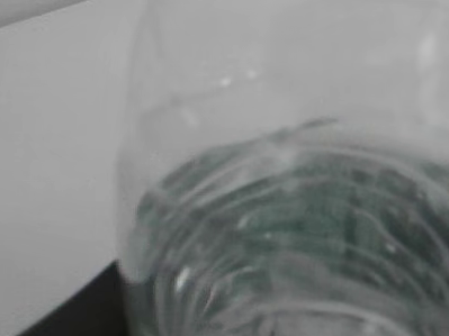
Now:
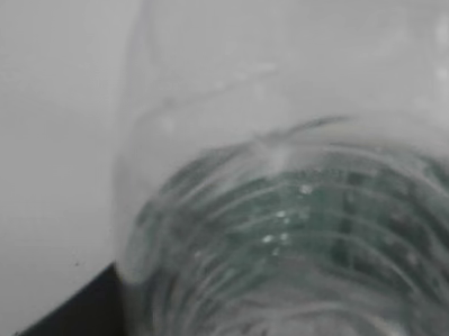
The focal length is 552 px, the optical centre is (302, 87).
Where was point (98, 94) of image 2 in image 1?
[362, 57]
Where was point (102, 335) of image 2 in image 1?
on the gripper
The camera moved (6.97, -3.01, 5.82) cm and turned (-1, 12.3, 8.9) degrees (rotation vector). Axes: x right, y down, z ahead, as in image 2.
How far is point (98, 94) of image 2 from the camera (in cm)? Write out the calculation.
Match in image 1: (362, 57)
Lens distortion: small
With the camera's turn undone = (362, 57) rotated by (1, -12.3, -8.9) degrees = (237, 48)
Disparity in x = 237 - 98 = 139 px
Pixels from centre = 237 - 302 = -65 px
Depth = (focal length * move right - pixels from centre * move ahead) / disparity = (552 * 6.97 - (-65) * 5.82) / 139 = (3847.44 - (-378.3)) / 139 = 4225.74 / 139 = 30.4 cm
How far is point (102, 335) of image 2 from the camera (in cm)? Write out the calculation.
Match in image 1: it moves with the camera, so can't triangulate
Estimated depth ≈ 7.5 cm
